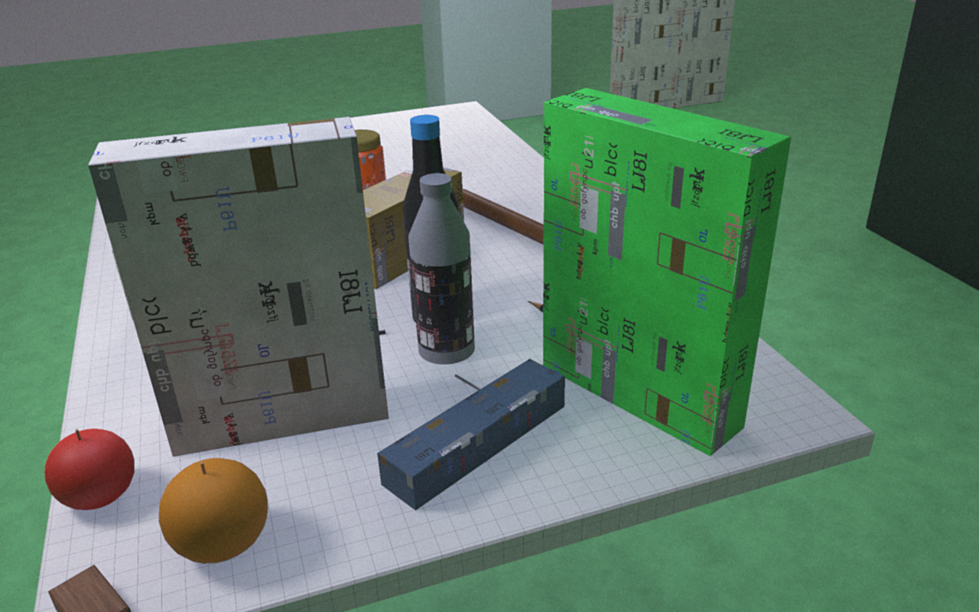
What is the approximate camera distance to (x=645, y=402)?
762mm

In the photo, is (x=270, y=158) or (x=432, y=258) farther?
(x=432, y=258)

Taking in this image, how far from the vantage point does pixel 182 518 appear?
1.966ft

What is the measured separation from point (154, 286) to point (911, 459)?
1.491 metres

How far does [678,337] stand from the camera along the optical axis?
70.3 cm

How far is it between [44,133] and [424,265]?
11.097ft

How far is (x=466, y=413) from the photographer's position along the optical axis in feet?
2.402

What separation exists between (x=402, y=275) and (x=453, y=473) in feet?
1.283

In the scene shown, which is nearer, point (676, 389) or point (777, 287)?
point (676, 389)

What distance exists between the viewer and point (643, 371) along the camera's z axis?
2.458 ft

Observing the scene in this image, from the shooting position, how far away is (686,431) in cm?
73.8

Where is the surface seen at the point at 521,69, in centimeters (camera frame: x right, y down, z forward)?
(13.2, -98.4, 343.5)

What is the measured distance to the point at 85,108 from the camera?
3.862 meters

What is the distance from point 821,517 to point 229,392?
117.1 cm

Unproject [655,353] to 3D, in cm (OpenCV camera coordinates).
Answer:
(14.7, 4.2, 72.9)

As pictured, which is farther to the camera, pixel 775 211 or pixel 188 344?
pixel 188 344

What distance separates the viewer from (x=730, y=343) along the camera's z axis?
0.673m

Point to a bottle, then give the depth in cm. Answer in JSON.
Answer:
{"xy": [441, 275], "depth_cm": 81.1}
